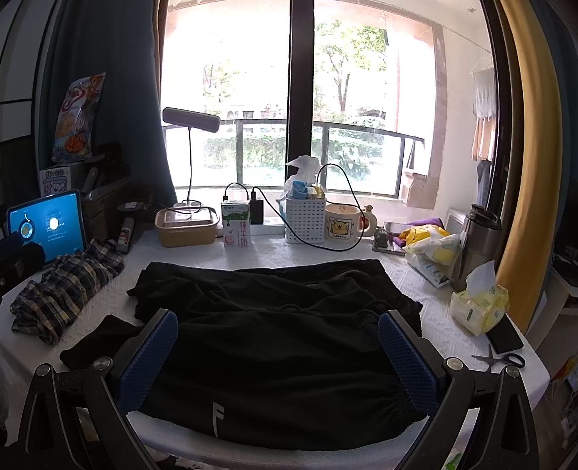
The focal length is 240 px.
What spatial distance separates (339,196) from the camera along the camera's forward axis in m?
2.27

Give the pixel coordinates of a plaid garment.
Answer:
(65, 288)

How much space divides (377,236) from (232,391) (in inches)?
19.46

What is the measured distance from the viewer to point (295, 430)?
185 millimetres

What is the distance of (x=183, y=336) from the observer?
0.27 metres

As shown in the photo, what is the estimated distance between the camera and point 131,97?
1.533 ft

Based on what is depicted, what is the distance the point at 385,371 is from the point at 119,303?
0.46 meters

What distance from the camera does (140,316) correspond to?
12.93 inches

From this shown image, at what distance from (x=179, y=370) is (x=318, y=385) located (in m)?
0.17

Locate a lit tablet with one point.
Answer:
[48,226]

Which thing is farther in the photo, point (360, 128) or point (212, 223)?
point (360, 128)

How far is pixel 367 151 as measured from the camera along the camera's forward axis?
2.17 metres

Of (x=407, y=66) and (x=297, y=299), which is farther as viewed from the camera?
(x=407, y=66)

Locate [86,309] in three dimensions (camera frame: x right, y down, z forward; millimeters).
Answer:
(-375, 136, 312)

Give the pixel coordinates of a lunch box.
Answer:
[187,226]

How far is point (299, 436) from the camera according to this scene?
179 mm

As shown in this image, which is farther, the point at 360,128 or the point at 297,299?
the point at 360,128

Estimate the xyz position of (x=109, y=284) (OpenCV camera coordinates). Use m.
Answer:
(-0.374, 0.100, 0.392)

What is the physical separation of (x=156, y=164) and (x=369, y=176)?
2.11 meters

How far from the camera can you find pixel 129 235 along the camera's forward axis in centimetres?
50.9
